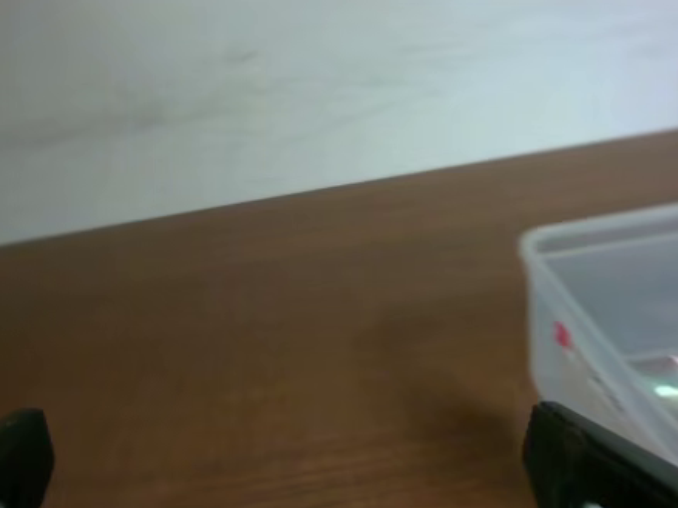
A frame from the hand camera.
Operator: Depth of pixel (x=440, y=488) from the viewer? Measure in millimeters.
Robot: 266 millimeters.
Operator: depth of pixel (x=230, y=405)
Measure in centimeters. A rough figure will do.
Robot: 33 centimeters.
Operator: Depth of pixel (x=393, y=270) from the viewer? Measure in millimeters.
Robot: 449 millimeters.
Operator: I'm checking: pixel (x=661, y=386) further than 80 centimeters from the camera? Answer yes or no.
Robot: No.
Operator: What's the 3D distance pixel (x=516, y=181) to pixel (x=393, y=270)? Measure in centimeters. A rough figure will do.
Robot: 22 centimeters.
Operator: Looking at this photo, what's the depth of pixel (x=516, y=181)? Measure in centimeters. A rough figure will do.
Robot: 58 centimeters.
